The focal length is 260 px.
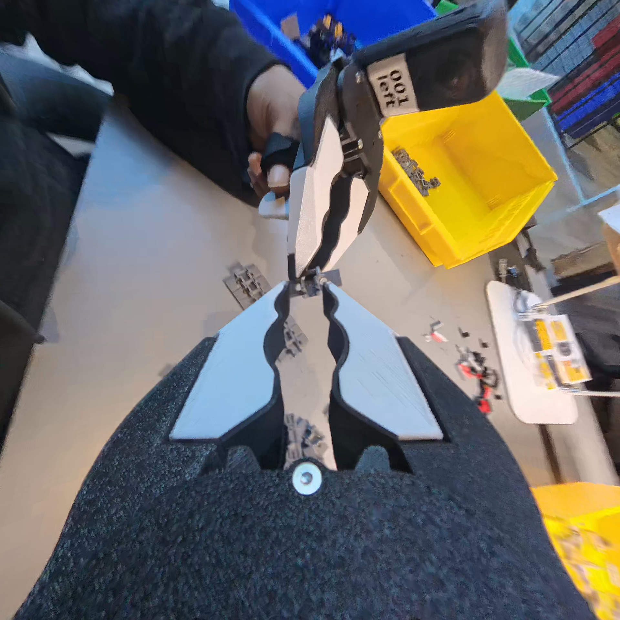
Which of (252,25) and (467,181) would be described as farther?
(467,181)

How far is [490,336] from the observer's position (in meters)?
0.405

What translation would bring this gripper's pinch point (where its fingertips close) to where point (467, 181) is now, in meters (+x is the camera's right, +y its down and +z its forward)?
(0.312, -0.240, 0.364)

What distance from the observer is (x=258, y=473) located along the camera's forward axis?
5.2 cm

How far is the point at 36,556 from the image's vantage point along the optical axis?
6.11 inches

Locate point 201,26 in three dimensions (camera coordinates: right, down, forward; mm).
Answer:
(-85, -222, 204)

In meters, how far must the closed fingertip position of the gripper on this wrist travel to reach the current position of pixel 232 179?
0.192

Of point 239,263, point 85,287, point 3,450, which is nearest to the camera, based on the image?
point 3,450

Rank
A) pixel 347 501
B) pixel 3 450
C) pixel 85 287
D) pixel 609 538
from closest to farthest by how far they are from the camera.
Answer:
pixel 347 501
pixel 3 450
pixel 85 287
pixel 609 538

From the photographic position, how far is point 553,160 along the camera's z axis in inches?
123.70

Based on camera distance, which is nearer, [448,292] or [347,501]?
[347,501]

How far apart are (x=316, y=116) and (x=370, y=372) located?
151 mm

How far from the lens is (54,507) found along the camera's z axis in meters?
0.164

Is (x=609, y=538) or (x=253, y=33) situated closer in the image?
(x=253, y=33)

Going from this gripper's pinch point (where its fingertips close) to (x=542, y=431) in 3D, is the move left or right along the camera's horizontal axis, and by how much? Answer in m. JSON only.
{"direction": "right", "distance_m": 0.345}

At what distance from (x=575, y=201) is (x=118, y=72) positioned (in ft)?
14.171

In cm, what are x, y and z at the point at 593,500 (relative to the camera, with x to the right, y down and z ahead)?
(28.7, 19.3, 26.4)

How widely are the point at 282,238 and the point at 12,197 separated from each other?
20.6cm

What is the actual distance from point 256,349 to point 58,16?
344mm

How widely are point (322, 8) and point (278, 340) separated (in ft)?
2.119

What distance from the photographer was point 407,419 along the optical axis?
0.220ft

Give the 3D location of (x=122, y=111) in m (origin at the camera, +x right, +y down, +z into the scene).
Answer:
(-0.187, -0.198, 0.259)

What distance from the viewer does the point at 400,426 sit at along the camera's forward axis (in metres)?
0.065

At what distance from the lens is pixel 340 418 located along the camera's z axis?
73 mm

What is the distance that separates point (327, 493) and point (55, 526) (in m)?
0.221

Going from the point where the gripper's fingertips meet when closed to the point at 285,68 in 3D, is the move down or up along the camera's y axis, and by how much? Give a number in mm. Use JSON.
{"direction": "up", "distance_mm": 183}

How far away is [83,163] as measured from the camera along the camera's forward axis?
0.802 feet
